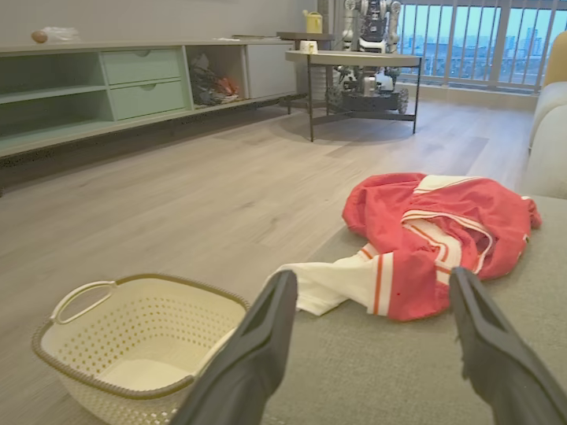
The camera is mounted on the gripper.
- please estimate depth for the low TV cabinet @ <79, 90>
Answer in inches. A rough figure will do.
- About 74in from the camera.
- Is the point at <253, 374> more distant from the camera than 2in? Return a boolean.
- true
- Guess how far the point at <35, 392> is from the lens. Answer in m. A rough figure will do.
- Its depth is about 0.76m.
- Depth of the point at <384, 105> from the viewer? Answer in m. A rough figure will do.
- Roughly 2.93m from the viewpoint.
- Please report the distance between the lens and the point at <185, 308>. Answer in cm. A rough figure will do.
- About 76cm.
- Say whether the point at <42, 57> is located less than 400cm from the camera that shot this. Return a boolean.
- true
